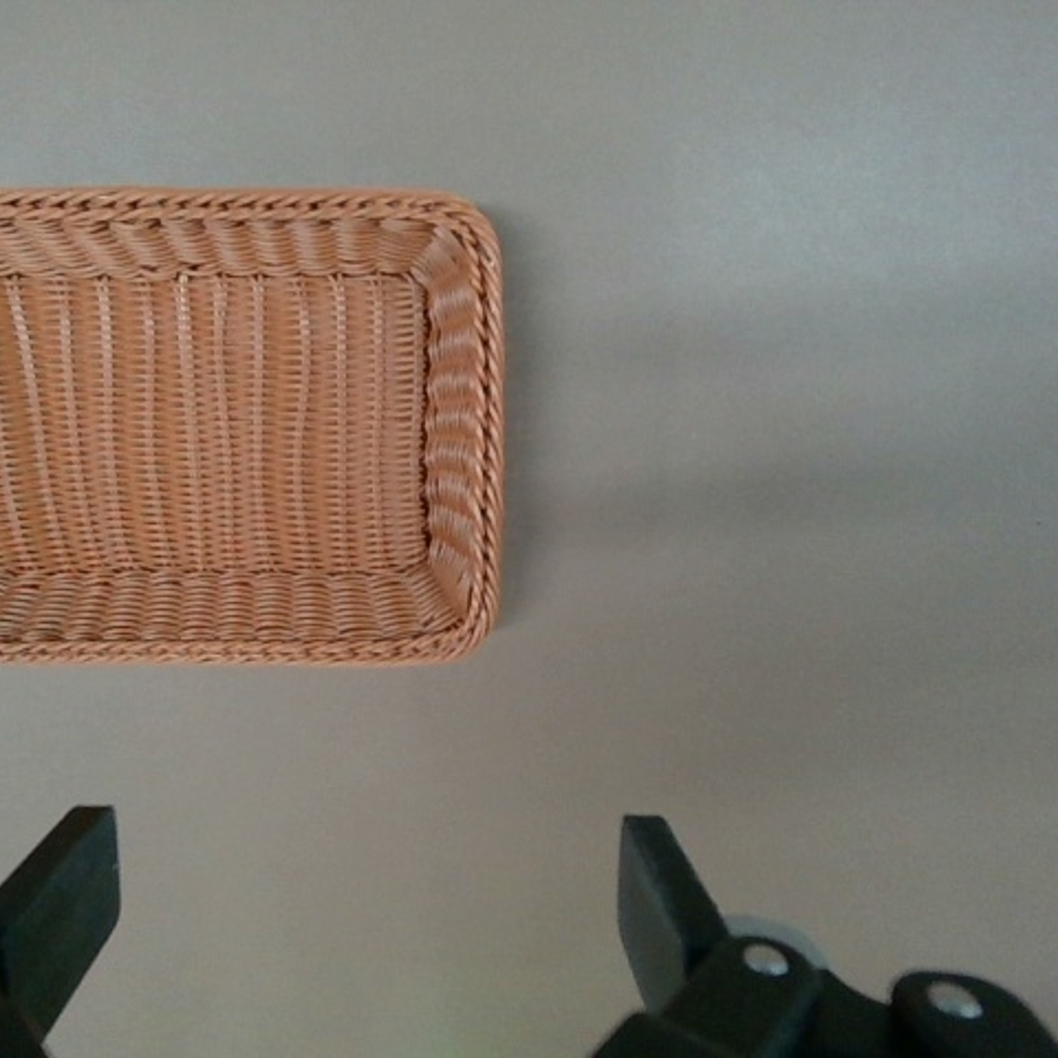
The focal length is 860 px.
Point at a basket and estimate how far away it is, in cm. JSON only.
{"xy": [144, 424], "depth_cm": 49.4}
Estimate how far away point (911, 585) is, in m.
0.537
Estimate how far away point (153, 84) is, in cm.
45.4
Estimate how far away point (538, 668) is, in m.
0.545
